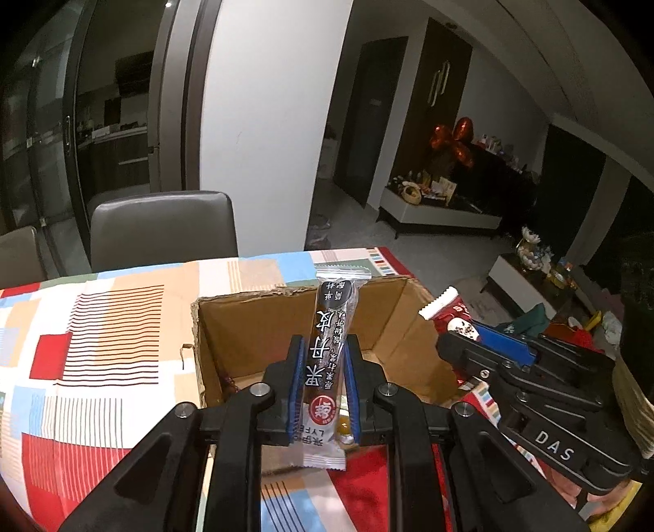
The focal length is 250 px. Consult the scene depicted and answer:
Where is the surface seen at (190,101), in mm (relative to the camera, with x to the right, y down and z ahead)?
(-566, -749, 754)

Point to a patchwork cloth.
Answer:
(102, 327)

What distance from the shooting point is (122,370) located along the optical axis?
0.824ft

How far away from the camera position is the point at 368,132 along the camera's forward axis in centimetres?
250.6

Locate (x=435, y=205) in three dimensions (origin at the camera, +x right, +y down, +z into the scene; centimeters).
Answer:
(109.9, -72.1, 223.1)

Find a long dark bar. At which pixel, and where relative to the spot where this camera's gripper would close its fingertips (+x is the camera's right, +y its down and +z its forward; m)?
(331, 351), offset (0.004, -0.001, -0.018)

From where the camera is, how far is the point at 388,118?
2140 millimetres

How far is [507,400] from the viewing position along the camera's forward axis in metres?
0.075

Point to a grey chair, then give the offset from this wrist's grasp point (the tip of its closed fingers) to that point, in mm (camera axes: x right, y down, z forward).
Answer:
[163, 228], offset (-349, -142, 328)

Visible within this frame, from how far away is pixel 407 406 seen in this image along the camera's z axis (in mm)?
68

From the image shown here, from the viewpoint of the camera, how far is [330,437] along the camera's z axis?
0.100 meters

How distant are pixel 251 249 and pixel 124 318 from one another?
1095 mm

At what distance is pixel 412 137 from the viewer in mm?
2045

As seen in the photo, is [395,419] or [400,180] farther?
[400,180]

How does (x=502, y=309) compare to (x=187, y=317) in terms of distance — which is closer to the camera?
(x=187, y=317)

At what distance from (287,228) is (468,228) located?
2446 millimetres

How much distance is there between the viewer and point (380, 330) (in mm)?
333

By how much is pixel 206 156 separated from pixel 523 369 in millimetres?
1227

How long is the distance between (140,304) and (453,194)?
2.756m

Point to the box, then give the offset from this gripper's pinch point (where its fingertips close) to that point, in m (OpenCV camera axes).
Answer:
(254, 327), offset (-0.068, 0.013, 0.104)

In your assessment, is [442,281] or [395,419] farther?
[442,281]
